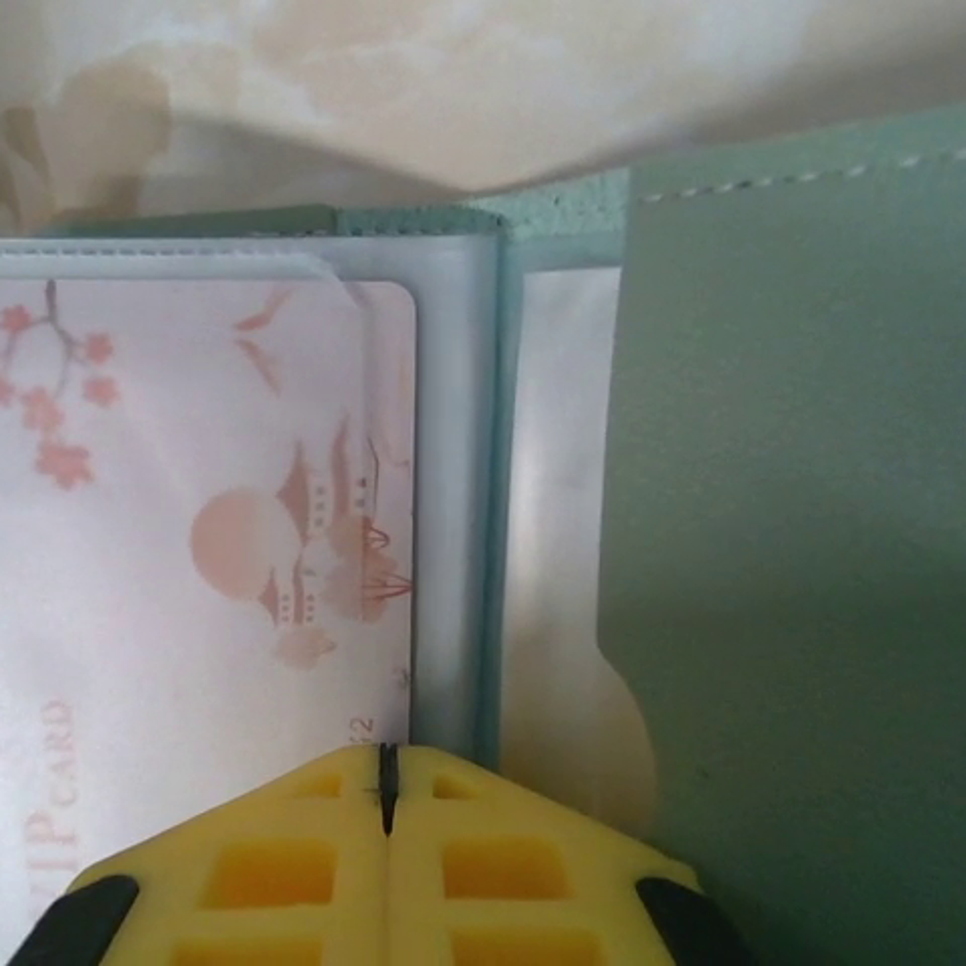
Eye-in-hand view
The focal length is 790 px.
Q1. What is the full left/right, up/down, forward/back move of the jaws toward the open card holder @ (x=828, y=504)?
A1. 0.034 metres right; 0.045 metres up; 0.014 metres back

